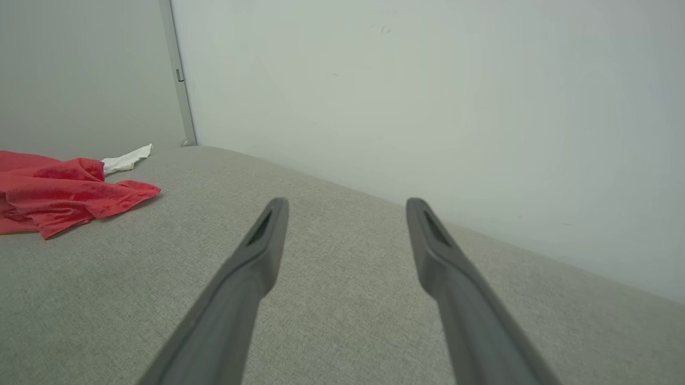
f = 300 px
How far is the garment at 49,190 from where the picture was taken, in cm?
34.1 cm
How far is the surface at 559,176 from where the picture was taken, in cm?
47.9 cm
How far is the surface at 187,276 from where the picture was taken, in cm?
29.5 cm
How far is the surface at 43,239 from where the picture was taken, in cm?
33.4 cm
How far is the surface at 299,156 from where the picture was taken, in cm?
76.8 cm
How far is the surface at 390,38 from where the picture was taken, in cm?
54.4 cm
